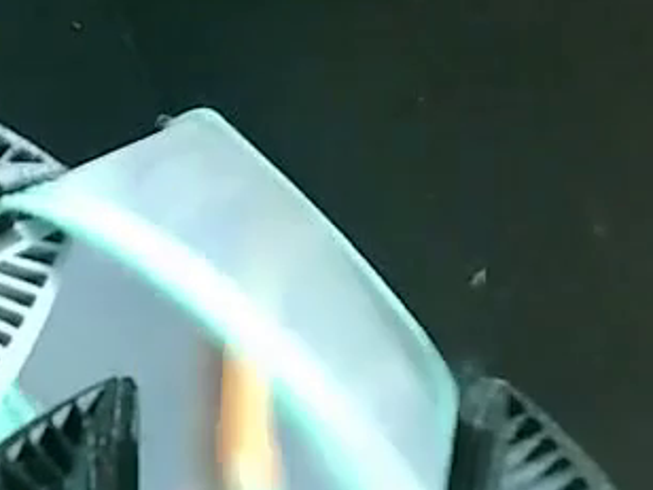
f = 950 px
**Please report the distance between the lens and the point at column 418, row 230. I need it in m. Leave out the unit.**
0.359

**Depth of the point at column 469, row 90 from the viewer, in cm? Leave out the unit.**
37.9

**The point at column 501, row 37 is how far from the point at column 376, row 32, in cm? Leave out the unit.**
5.3

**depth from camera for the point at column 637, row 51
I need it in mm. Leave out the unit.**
408

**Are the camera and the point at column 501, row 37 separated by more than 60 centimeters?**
nope

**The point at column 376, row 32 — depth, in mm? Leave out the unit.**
370

